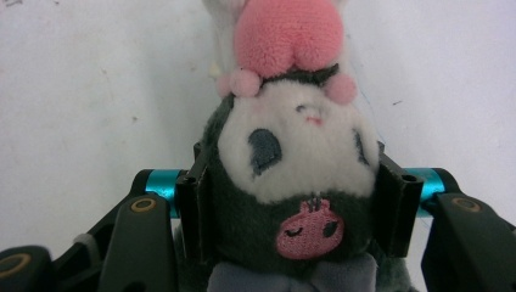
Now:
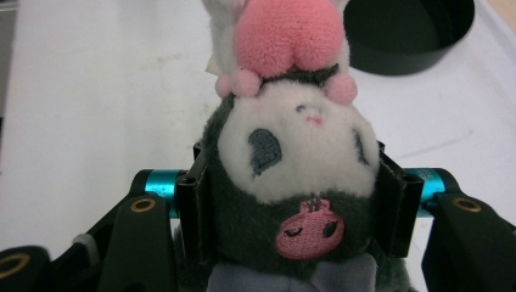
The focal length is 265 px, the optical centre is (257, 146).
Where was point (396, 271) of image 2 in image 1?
on the gripper
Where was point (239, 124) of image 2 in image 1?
moved
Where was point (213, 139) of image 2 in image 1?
on the gripper
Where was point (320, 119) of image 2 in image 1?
moved
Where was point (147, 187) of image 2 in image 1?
on the gripper
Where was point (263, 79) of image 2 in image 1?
moved
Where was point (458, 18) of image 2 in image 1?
out of view
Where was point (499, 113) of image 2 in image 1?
out of view
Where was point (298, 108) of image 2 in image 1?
moved
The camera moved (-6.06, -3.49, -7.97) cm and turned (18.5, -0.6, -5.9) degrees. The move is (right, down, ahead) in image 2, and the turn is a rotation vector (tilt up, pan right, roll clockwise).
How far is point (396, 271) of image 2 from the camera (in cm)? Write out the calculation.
Match in image 1: it moves with the camera, so can't triangulate
Depth by eye ~ 7.8 cm
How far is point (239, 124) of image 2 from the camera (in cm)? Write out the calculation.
Match in image 1: it moved, so can't triangulate
Depth by eye ~ 5.9 cm
